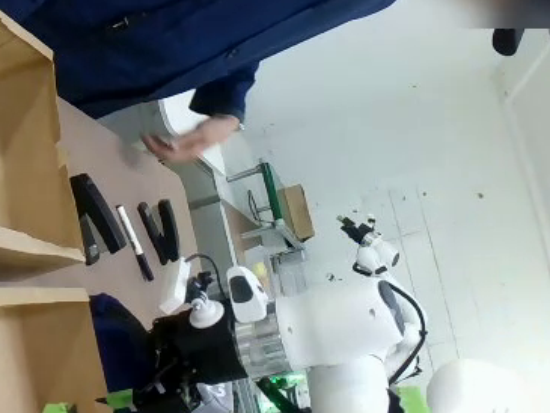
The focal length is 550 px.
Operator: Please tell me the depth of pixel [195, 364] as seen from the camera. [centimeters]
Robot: Its depth is about 58.5 cm.
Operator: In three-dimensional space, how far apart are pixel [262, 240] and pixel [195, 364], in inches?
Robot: My estimate is 84.8 in.
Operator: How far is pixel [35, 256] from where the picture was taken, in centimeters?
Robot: Close to 44.5 cm.
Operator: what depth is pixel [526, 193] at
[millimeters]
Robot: 3574 mm.
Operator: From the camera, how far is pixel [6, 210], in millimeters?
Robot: Close to 531 mm.
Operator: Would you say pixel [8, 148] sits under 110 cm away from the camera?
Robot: yes
